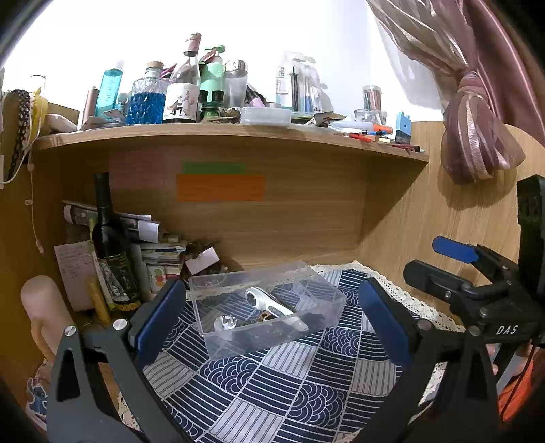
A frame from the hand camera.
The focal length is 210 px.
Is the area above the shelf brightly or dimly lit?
It is brightly lit, with the background there looking almost pure white.
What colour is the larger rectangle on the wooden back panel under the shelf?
Orange-brown
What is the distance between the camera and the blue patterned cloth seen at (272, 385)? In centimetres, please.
23.6
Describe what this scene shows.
A gripper with two dark fingers reaches toward a table or counter covered with a patterned cloth, where a clear plastic bin holds a few items. Behind it is a wooden shelf crowded with bottles and containers, with papers and a large bottle underneath. A gathered curtain hangs at the upper right.
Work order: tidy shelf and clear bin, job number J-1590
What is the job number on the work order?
J-1590
